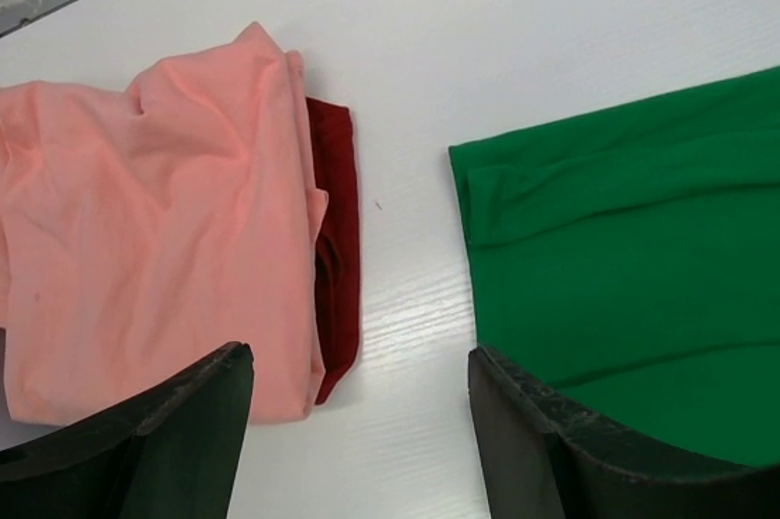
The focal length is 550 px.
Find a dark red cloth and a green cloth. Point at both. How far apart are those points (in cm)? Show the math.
Dark red cloth: at (337, 248), depth ≈ 36.4 cm
Green cloth: at (645, 237), depth ≈ 33.4 cm
Gap in the image plane ≈ 18.9 cm
Depth gap = 36.4 − 33.4 = 3.0 cm
Distance = √(gap in the image plane² + depth gap²) = √(18.9² + 3.0²) = 19.1 cm
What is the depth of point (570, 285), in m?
0.342
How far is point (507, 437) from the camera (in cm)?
10.7
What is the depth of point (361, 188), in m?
0.377
